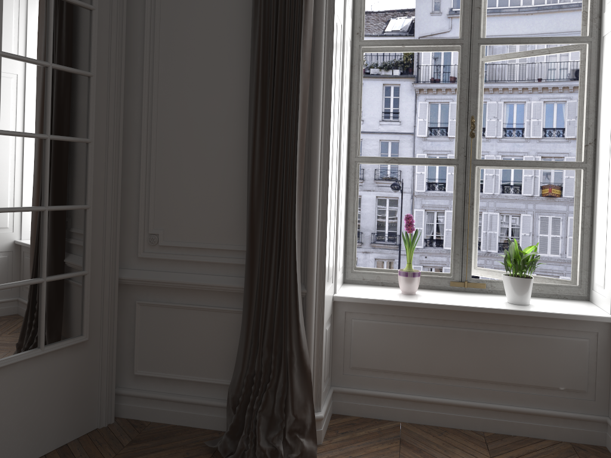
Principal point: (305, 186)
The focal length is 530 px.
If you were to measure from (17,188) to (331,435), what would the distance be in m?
1.98

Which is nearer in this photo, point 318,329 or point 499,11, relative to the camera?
point 318,329

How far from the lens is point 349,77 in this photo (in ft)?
10.9

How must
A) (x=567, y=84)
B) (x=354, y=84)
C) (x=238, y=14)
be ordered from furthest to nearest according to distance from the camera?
(x=567, y=84) → (x=354, y=84) → (x=238, y=14)

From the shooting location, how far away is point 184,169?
2861mm

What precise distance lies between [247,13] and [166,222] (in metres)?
1.20

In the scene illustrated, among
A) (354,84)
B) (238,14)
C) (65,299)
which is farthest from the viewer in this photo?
(354,84)

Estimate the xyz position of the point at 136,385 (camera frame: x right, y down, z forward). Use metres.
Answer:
(-0.93, 1.10, 2.92)

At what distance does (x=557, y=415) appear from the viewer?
281 centimetres

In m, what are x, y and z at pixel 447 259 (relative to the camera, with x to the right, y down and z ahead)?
(1.62, 0.84, 6.04)

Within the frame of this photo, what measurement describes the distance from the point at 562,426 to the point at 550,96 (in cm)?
391

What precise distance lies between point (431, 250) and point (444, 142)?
49.5 inches

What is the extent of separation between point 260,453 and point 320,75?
184 centimetres

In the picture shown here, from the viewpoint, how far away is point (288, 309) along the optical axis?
8.53 ft

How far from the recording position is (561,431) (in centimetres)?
281

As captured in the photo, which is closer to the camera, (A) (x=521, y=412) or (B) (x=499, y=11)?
(A) (x=521, y=412)

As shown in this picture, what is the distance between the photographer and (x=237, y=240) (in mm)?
2803

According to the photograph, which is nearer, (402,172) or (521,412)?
(521,412)

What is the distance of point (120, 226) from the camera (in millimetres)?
2933

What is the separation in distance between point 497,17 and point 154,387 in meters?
5.18

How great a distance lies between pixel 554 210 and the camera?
572cm

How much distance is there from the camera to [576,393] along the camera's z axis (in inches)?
111

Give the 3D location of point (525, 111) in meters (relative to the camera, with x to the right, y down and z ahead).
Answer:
(2.43, -0.82, 5.82)
